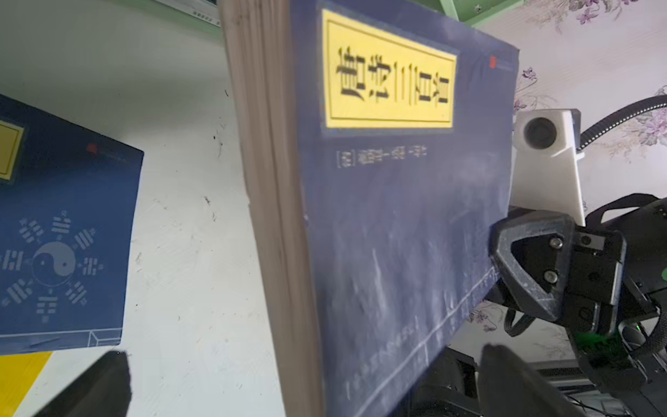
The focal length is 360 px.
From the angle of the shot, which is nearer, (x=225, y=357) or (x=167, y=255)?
(x=167, y=255)

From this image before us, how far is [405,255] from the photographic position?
0.133 metres

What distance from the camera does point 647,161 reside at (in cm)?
62.6

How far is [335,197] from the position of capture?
0.329 feet

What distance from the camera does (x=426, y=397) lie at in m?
0.457

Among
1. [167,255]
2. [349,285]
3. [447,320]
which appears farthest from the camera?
[167,255]

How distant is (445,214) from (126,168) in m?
0.227

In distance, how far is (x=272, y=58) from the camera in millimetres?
85

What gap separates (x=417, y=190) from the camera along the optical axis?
139mm

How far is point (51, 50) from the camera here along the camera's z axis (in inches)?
10.25

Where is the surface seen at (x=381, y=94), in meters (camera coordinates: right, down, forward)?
(0.015, -0.035, 0.116)

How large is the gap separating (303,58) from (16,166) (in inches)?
8.23

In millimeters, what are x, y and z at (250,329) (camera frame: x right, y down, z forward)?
(-86, 113, 384)

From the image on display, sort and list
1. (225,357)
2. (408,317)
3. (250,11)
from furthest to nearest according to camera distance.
(225,357)
(408,317)
(250,11)

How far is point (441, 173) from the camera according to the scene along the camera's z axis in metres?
0.155

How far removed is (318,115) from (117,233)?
0.219 metres

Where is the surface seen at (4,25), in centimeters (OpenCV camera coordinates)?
(-23.8, -12.3, 23.3)

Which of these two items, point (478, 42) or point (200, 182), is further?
point (200, 182)

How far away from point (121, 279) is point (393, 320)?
0.206 m

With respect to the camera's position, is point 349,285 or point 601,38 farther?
point 601,38

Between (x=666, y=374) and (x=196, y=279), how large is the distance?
0.419 metres

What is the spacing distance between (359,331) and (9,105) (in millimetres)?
231

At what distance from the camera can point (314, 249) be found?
94 millimetres
